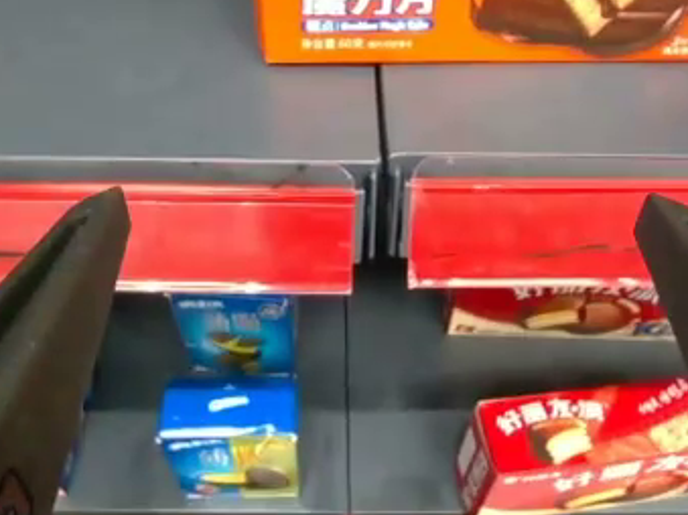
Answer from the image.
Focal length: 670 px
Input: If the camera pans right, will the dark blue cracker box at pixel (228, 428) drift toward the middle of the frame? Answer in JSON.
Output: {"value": "no"}
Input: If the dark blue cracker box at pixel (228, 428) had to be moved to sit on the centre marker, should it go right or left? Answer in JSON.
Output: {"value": "right"}
